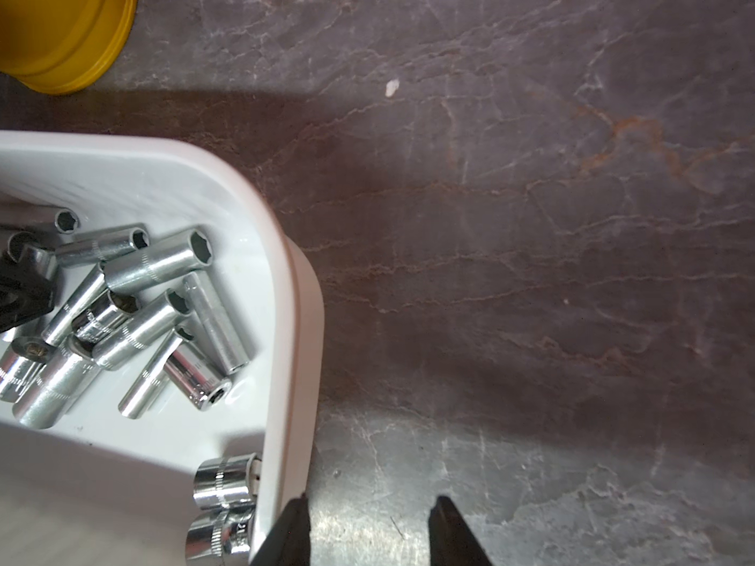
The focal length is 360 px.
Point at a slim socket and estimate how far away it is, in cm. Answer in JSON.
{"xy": [175, 255], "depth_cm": 16.5}
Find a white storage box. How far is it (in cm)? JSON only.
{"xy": [22, 530], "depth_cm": 16.9}
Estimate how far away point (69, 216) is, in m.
0.18
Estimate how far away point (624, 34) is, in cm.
14.2
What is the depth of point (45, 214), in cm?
17.6
